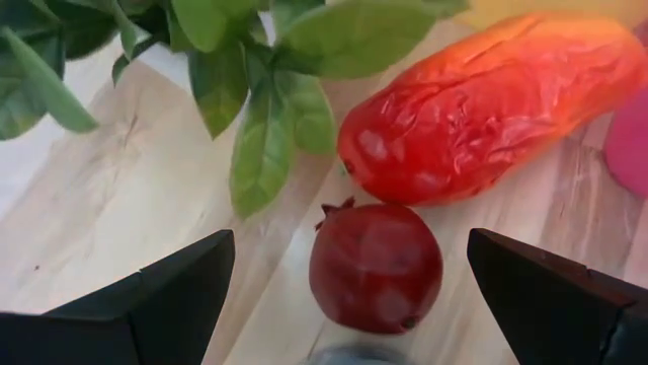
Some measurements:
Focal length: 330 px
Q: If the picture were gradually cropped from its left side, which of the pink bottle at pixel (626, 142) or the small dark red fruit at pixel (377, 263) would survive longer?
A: The pink bottle.
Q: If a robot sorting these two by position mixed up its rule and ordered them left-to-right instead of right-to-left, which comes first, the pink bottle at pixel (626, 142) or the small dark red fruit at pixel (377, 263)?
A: The small dark red fruit.
